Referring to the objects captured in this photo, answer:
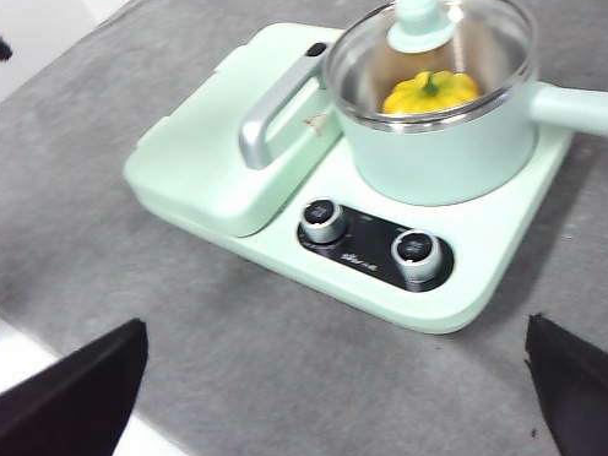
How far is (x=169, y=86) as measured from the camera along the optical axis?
0.77m

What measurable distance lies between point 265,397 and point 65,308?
24.5 centimetres

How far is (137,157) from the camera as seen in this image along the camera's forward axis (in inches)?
21.09

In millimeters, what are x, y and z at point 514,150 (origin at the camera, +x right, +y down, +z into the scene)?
(158, -58, 405)

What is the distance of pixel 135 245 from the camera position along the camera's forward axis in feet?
1.93

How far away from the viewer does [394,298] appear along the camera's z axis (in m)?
0.39

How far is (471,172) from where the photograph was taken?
401 millimetres

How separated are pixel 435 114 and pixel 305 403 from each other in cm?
23.2

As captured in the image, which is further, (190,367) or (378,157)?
(190,367)

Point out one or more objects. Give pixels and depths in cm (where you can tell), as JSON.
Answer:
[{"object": "small steamer", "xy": [443, 150], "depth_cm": 38.3}, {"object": "lid", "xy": [430, 50]}, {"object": "grey table", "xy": [303, 402], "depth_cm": 42.2}, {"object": "pumpkin", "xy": [430, 93], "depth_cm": 43.6}]

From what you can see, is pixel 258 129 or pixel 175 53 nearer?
pixel 258 129

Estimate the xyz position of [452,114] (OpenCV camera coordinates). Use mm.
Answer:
(99, -76, 361)

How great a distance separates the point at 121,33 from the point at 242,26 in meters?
0.23

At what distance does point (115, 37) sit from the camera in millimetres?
922

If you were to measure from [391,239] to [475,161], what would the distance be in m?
0.09

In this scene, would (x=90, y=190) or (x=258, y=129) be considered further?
(x=90, y=190)

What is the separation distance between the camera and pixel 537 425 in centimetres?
36.1

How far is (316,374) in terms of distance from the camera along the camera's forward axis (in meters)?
0.43
